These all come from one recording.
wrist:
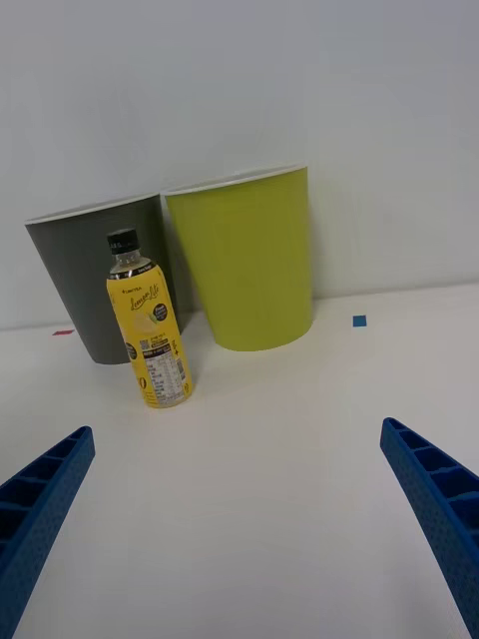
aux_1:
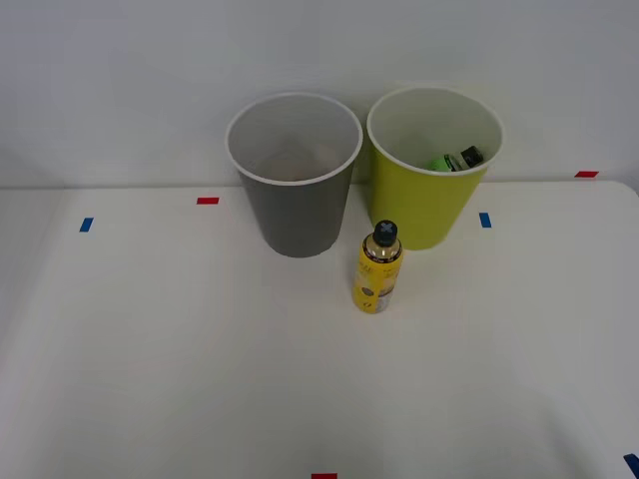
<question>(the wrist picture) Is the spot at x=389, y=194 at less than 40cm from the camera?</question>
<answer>no</answer>
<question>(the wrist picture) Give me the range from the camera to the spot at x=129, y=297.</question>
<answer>Around 40.8cm.</answer>
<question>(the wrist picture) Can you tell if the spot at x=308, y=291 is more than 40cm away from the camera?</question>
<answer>yes</answer>
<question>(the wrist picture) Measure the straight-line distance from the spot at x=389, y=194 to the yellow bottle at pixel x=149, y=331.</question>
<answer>Roughly 42.5cm.</answer>
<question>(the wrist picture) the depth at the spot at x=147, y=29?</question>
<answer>It's roughly 55.9cm from the lens.</answer>
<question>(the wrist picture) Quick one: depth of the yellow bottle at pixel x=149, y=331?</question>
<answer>The yellow bottle at pixel x=149, y=331 sits about 42.6cm away.</answer>
